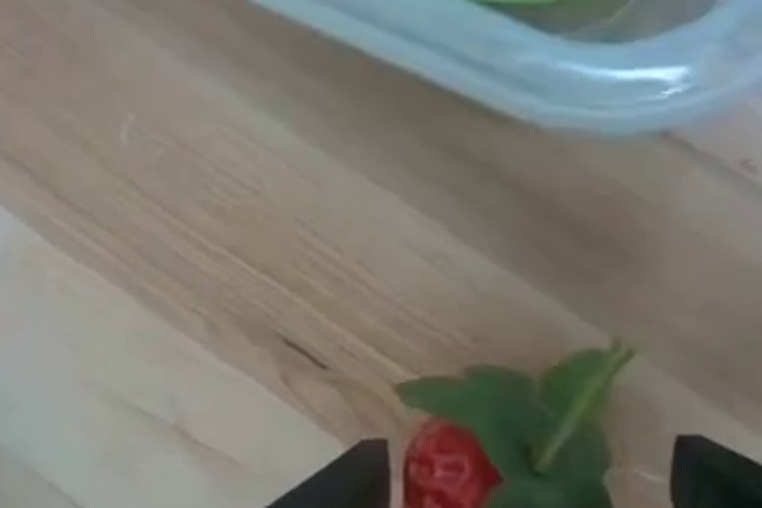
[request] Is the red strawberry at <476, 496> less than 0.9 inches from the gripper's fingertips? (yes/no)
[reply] Yes.
